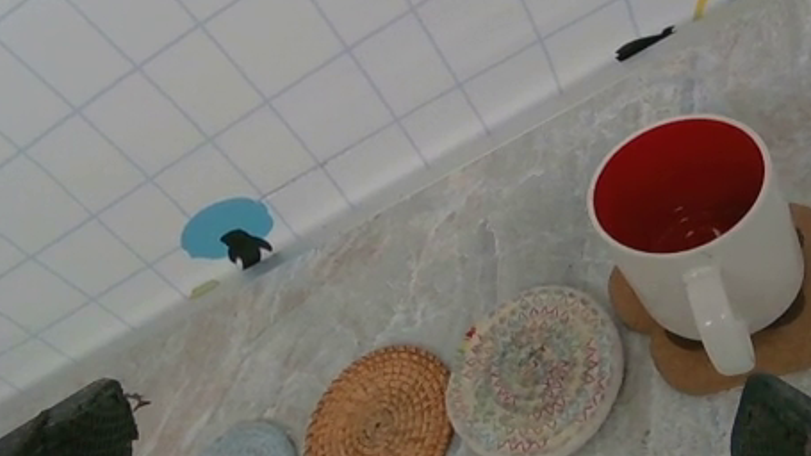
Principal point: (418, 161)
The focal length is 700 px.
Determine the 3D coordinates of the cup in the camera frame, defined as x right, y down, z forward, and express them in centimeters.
[14.9, 2.9, 38.0]
